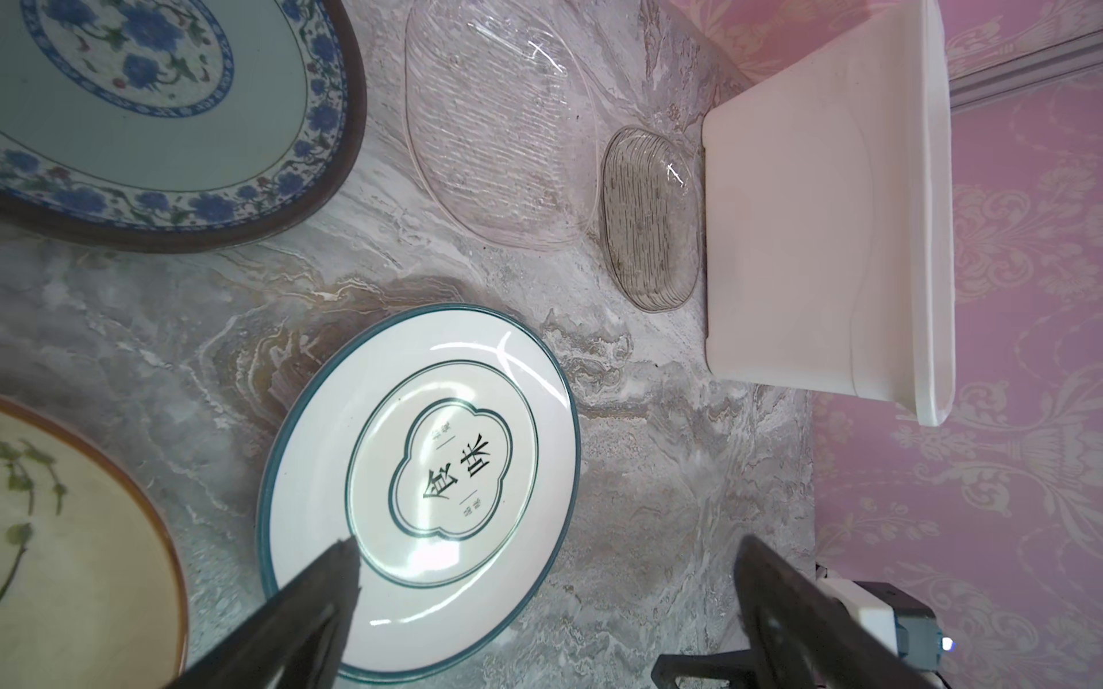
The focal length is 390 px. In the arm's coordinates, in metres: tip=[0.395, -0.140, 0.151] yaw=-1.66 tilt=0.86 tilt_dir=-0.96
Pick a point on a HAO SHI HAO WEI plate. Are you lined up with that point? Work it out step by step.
HAO SHI HAO WEI plate: pixel (427, 448)
Where the gripper would land if lowered vertically: (373, 455)
Offset right in the picture ≈ 0.028 m
Offset up in the picture ≈ 0.000 m
Picture right, in the arm's axes = (cos(yaw), sin(yaw)) = (cos(-1.66), sin(-1.66)) = (-0.089, -0.996)
Picture up, in the arm's axes = (-sin(yaw), cos(yaw)) = (0.996, -0.089)
Move = offset right × picture right + offset up × picture up = 0.028 × (-0.089, -0.996) + 0.000 × (0.996, -0.089) = (-0.002, -0.028) m
New position = tip + move = (0.395, -0.140) + (-0.002, -0.028) = (0.393, -0.168) m
Length of the move = √((-0.002)² + (-0.028)²) = 0.028 m
Lined up (within 0.02 m)? 0.028 ≥ 0.02, so no
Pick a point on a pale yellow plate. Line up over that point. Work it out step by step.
Pale yellow plate: pixel (93, 604)
Where the gripper would land if lowered vertically: (373, 455)
Offset right in the picture ≈ -0.091 m
Offset up in the picture ≈ -0.030 m
Picture right, in the arm's axes = (cos(yaw), sin(yaw)) = (cos(-1.66), sin(-1.66)) = (-0.089, -0.996)
Picture up, in the arm's axes = (-sin(yaw), cos(yaw)) = (0.996, -0.089)
Move = offset right × picture right + offset up × picture up = -0.091 × (-0.089, -0.996) + (-0.030) × (0.996, -0.089) = (-0.022, 0.093) m
New position = tip + move = (0.395, -0.140) + (-0.022, 0.093) = (0.373, -0.047) m
Length of the move = √((-0.022)² + 0.093²) = 0.096 m
Already lined up (within 0.02 m)? 0.096 ≥ 0.02, so no
